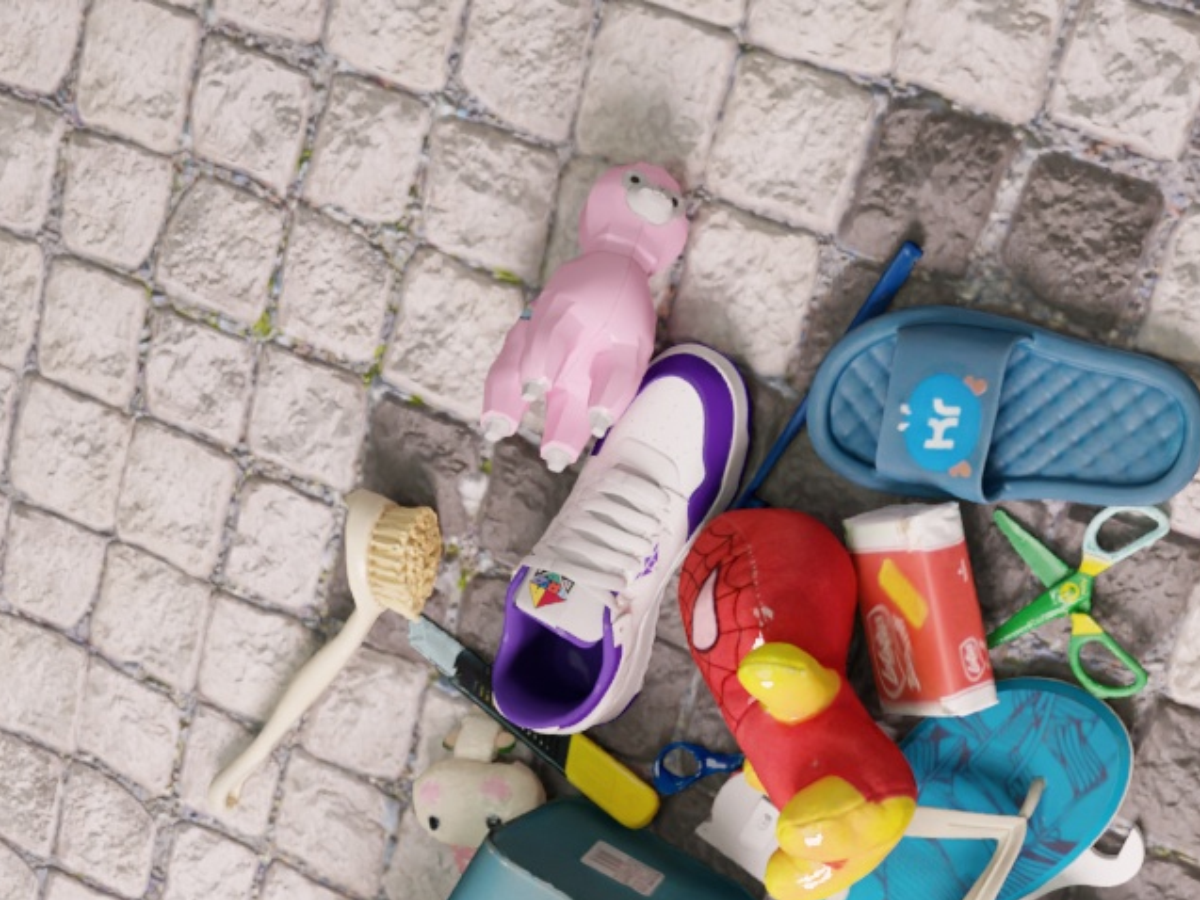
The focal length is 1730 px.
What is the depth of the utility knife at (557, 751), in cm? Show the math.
Edges: (408, 624), (654, 819)
True size across the view ~ 19.2 cm
Size in pixels = sqrt((654 - 408)**2 + (819 - 624)**2) = 314 px
Depth = focal length * true size / size in pixels = 1730 * 19.2 / 314 = 105.8 cm
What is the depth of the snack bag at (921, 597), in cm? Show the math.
Edges: (899, 504), (941, 716)
True size across the view ~ 11.7 cm
Size in pixels = sqrt((941 - 899)**2 + (716 - 504)**2) = 216 px
Depth = focal length * true size / size in pixels = 1730 * 11.7 / 216 = 93.7 cm
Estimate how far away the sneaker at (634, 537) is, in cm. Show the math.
Edges: (710, 347), (528, 729)
True size across the view ~ 23.7 cm
Size in pixels = sqrt((710 - 528)**2 + (729 - 347)**2) = 423 px
Depth = focal length * true size / size in pixels = 1730 * 23.7 / 423 = 96.9 cm
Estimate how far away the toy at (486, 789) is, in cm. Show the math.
Edges: (417, 822), (515, 744)
True size across the view ~ 7.8 cm
Size in pixels = sqrt((515 - 417)**2 + (822 - 744)**2) = 125 px
Depth = focal length * true size / size in pixels = 1730 * 7.8 / 125 = 108.0 cm
